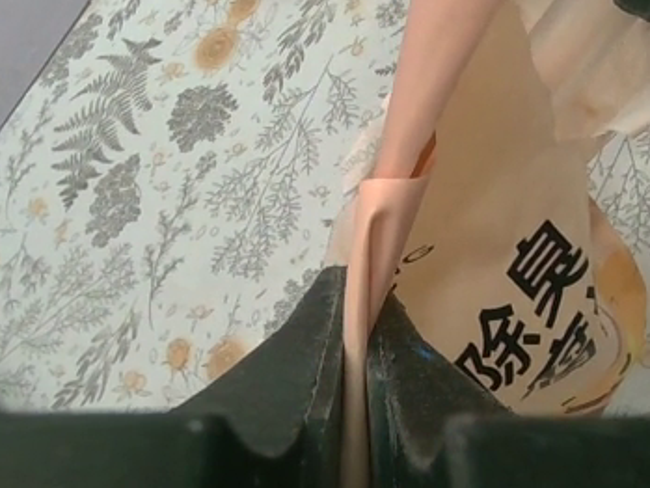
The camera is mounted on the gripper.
(1) How long would a straight line from the bag near x=524, y=284 to the surface at x=256, y=373 be? A rough figure will do.
Solution: About 10 cm.
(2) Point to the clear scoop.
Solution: I don't see any clear scoop in this image.
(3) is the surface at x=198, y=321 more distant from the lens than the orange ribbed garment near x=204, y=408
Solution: I don't see the orange ribbed garment anywhere in the frame.
